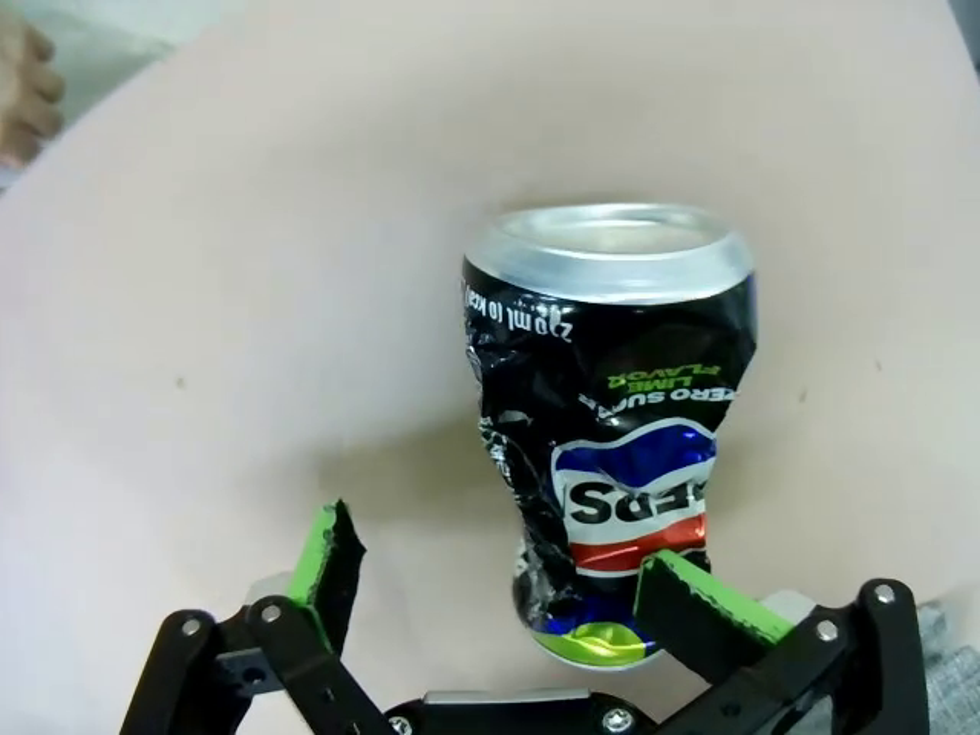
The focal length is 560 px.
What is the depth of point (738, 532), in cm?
16.2
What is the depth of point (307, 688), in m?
0.074
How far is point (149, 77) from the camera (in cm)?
12.5
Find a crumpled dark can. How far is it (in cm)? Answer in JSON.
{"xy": [614, 429], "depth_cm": 10.6}
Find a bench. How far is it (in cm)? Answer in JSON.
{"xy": [231, 308], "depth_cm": 14.2}
